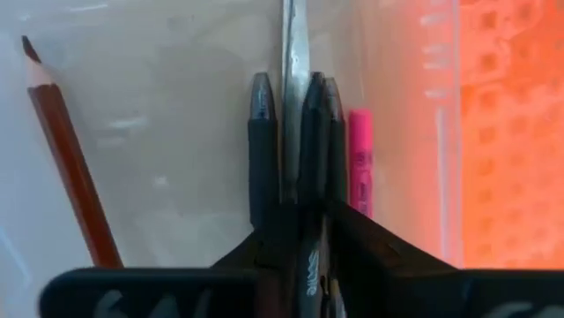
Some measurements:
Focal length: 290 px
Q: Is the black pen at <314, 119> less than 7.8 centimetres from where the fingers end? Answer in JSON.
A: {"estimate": true}
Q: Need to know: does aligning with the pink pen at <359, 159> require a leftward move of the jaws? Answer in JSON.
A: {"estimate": false}
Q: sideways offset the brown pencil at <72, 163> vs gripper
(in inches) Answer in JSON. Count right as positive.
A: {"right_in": -2.9}
